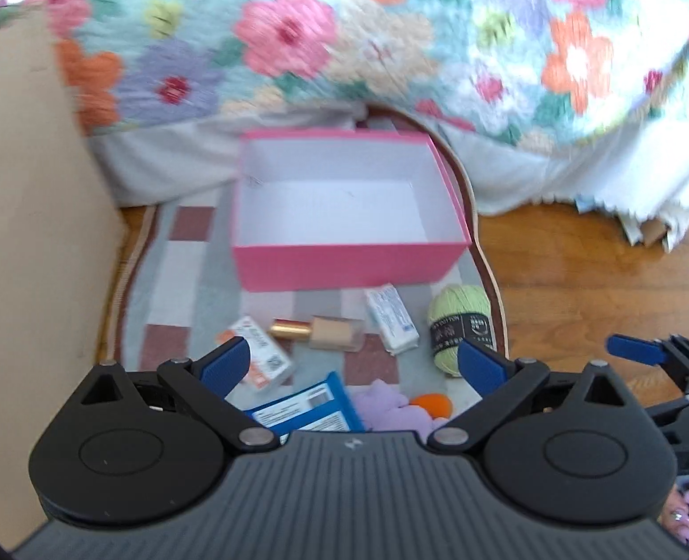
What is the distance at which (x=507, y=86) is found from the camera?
35.4cm

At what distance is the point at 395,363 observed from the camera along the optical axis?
406mm

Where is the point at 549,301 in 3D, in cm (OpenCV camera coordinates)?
(35.6, 4.1, 49.5)

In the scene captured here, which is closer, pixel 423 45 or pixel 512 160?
pixel 423 45

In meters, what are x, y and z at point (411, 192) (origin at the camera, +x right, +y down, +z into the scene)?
(0.114, -0.147, 0.538)

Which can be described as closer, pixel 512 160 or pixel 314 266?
pixel 314 266

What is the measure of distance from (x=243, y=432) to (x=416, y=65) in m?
0.452

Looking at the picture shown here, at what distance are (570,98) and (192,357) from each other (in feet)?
2.032

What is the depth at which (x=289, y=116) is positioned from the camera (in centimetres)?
47.9

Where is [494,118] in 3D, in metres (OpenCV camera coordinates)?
(0.220, -0.235, 0.409)

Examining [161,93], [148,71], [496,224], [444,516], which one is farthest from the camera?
[496,224]

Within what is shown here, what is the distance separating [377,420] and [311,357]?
0.110 metres

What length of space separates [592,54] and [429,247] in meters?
0.422

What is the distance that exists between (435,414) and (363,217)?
1.011 feet

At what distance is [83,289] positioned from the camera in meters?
0.321

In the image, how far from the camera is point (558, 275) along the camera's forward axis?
52.9 centimetres

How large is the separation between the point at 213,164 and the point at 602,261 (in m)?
0.804

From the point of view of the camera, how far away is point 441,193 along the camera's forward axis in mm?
452

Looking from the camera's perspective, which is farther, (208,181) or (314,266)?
(208,181)

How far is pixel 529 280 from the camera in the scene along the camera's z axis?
0.510 meters

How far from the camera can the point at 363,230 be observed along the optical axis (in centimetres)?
49.2

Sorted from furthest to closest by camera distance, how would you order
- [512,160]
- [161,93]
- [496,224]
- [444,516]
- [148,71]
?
[496,224] > [512,160] > [161,93] > [148,71] > [444,516]

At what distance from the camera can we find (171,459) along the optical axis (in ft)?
0.167
